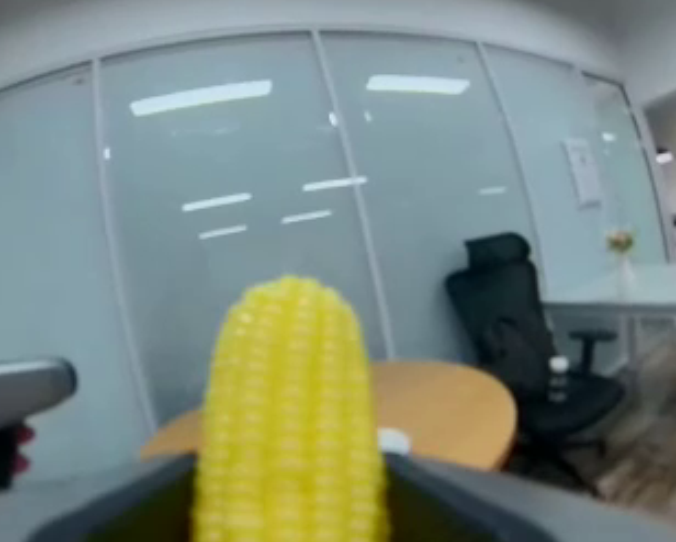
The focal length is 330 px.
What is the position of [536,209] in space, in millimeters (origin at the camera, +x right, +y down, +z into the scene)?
(1170, -369, 1843)

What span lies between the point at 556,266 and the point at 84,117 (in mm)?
2614

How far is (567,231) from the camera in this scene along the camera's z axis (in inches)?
75.75

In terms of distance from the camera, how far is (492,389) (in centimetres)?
80.0

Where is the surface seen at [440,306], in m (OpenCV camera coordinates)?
(0.495, 0.165, 1.585)

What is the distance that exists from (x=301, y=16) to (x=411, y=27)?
0.62 m

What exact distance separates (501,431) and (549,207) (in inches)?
69.33

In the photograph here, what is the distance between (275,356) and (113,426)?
1.52 meters

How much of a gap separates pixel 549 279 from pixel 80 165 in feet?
8.20

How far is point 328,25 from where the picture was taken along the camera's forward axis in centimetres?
152.9

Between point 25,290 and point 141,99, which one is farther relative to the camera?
point 141,99

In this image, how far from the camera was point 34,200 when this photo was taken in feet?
3.54

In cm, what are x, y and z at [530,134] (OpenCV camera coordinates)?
(119.9, -84.5, 189.8)

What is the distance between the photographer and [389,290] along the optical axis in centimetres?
151.0

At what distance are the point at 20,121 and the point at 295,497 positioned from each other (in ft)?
6.28

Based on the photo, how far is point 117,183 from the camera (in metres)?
1.20

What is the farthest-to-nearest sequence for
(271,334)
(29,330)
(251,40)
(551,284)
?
(551,284)
(251,40)
(29,330)
(271,334)

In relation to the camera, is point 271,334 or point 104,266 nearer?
point 271,334

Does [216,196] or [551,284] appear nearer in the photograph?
[216,196]

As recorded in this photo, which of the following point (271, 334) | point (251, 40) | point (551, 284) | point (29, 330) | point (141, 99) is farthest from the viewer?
point (551, 284)

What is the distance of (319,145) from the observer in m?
1.48

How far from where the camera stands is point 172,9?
1323mm

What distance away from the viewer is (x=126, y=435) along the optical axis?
3.707 feet
